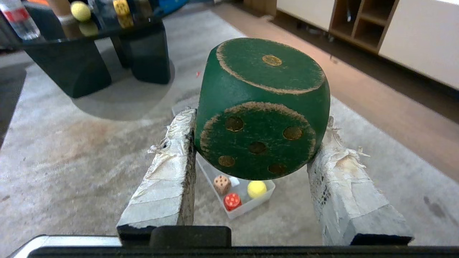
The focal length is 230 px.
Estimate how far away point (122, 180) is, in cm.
88.3
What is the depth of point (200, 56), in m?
1.578
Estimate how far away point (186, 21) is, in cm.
208.2
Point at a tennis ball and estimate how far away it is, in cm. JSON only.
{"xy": [257, 185], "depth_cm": 75.7}
